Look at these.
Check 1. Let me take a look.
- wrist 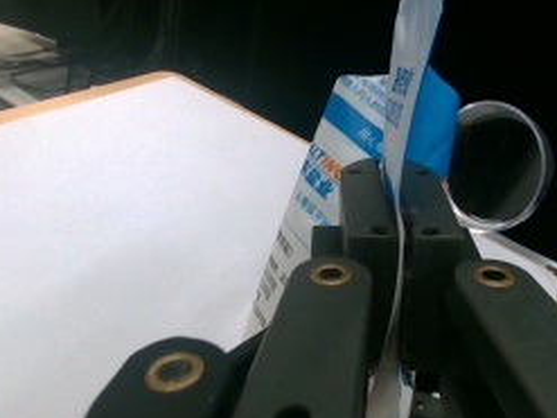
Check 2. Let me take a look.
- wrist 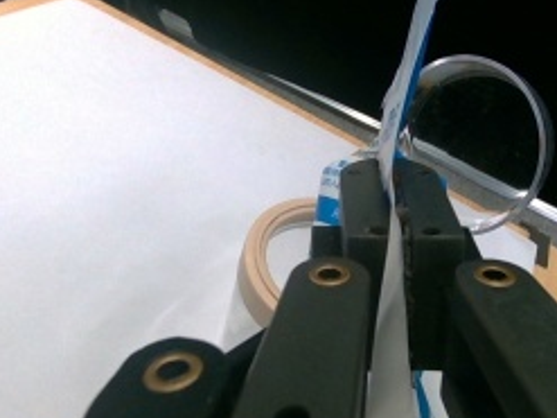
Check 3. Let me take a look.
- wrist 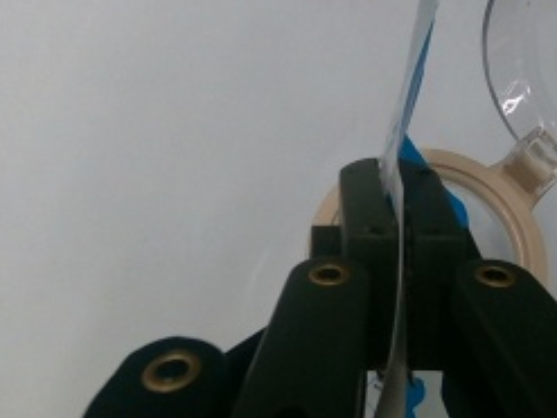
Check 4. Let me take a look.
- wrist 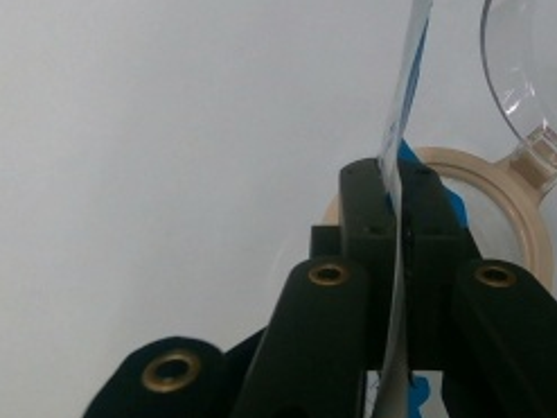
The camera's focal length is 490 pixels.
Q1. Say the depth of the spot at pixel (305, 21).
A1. Approximately 29.4 centimetres.

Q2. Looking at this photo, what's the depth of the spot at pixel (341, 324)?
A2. Approximately 6.8 centimetres.

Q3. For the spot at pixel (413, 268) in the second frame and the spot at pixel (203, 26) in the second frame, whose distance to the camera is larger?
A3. The spot at pixel (203, 26) in the second frame.

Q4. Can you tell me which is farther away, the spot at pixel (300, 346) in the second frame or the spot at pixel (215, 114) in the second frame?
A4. The spot at pixel (215, 114) in the second frame.

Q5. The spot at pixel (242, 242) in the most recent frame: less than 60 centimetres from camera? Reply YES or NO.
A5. YES.

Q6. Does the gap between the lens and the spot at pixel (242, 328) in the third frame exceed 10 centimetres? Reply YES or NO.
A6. YES.

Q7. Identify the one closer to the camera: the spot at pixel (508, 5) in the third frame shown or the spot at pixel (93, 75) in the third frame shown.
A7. The spot at pixel (508, 5) in the third frame shown.

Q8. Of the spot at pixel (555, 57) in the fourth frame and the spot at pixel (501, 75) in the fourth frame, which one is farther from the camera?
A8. The spot at pixel (555, 57) in the fourth frame.

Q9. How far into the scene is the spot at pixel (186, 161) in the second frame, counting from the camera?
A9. Approximately 38.3 centimetres.

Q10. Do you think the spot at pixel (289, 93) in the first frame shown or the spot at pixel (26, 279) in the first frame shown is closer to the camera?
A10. The spot at pixel (26, 279) in the first frame shown.

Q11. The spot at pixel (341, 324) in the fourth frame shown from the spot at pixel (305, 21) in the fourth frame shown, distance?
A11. Approximately 26.0 centimetres.

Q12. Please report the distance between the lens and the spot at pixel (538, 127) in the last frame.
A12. Approximately 14.2 centimetres.

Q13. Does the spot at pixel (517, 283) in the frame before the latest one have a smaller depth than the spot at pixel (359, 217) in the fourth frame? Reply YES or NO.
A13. YES.

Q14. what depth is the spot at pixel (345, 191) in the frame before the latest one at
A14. Approximately 10.6 centimetres.

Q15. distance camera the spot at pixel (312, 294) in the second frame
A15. Approximately 7.3 centimetres.

